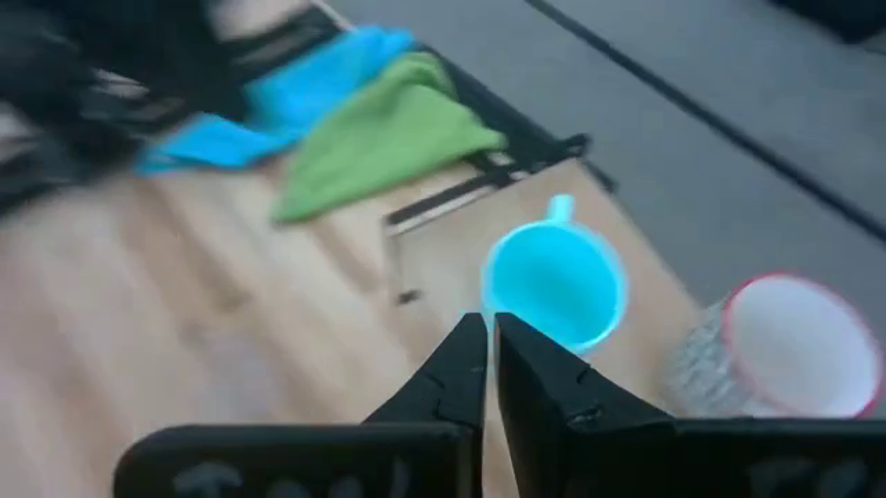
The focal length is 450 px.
the patterned white mug at (780, 358) offset left or right	right 17.7 cm
tool tip to the patterned white mug at (780, 358) along axis	11.7 cm
gripper-frame up/down to the patterned white mug at (780, 358)	down 8.8 cm
